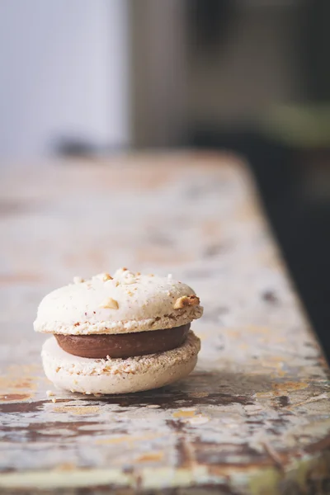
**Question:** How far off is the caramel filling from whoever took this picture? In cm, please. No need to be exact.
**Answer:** about 32 cm

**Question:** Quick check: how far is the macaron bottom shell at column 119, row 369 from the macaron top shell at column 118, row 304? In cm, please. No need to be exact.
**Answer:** about 2 cm

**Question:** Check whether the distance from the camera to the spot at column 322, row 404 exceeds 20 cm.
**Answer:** yes

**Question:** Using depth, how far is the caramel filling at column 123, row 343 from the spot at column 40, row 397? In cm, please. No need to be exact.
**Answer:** about 3 cm

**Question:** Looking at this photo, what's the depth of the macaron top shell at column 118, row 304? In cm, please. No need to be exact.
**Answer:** about 31 cm

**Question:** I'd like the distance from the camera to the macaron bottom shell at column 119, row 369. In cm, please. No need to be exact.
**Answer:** about 31 cm

